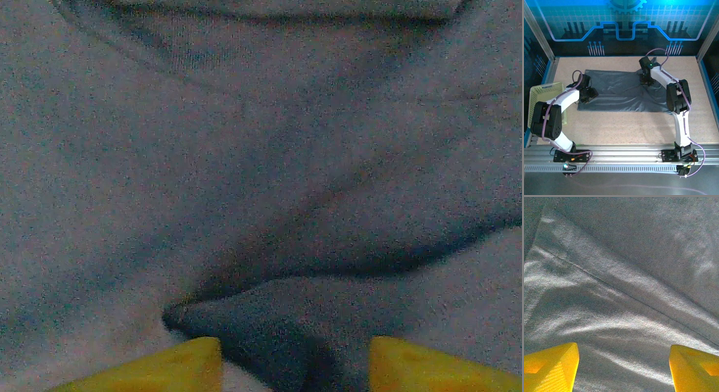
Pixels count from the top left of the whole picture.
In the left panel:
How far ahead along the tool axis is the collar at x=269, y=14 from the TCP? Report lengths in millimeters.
Estimated 61 mm.
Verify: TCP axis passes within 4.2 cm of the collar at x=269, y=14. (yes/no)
No.
